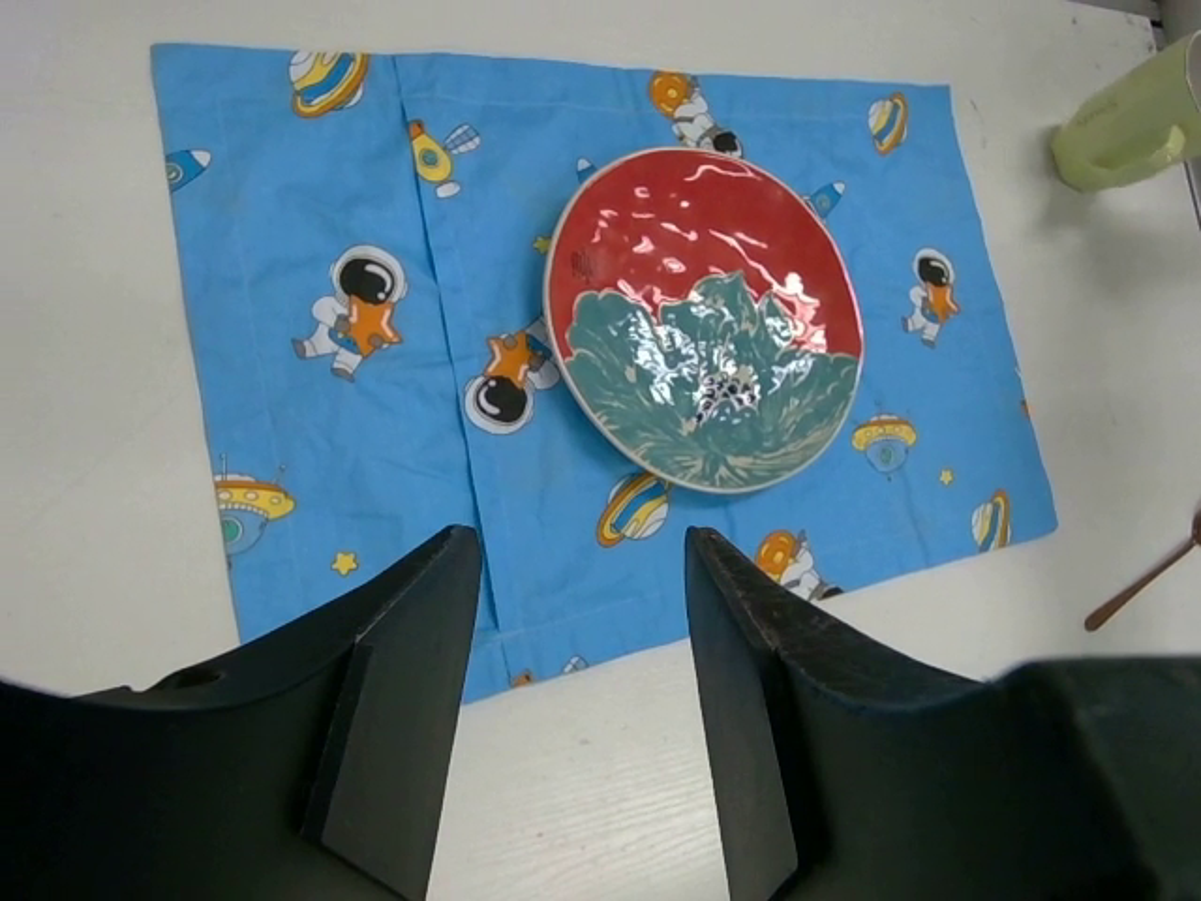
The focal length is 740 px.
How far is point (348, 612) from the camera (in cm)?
9.7
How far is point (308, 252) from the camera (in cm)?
38.3
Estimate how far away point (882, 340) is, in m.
0.52
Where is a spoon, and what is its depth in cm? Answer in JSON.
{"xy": [1098, 618], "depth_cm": 55.2}
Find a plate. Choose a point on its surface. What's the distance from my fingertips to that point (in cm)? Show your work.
Where the fingertips would meet: pixel (576, 541), depth ≈ 14.9 cm
Plate: pixel (702, 310), depth ≈ 45.5 cm
Forward = object depth - fingertip depth = 45.5 - 14.9 = 30.6 cm
Right of the fingertips ≈ 6.6 cm
Down from the fingertips ≈ -10.9 cm
Straight-line distance = √(forward² + right² + down²) = √(30.6² + 6.6² + (-10.9)²) = 33.1 cm
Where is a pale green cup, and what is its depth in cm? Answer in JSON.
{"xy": [1132, 130], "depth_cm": 54.5}
